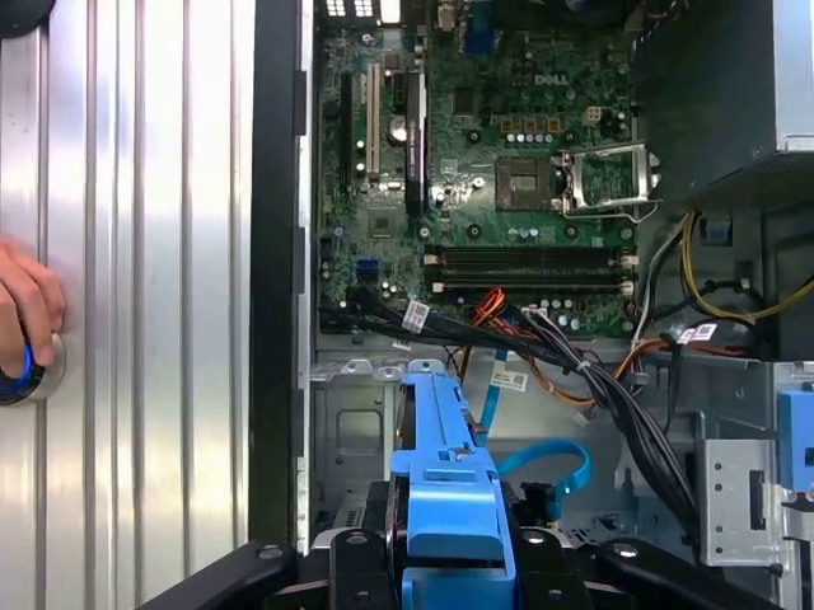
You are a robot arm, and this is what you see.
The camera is 405 millimetres above the table.
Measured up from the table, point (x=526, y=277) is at 23 millimetres.
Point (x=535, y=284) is 26 millimetres above the table.
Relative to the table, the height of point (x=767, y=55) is 146 millimetres.
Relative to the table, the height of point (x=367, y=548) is 296 millimetres.
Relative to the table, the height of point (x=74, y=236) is 0 millimetres.
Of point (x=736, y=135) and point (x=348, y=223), point (x=736, y=135) is higher.
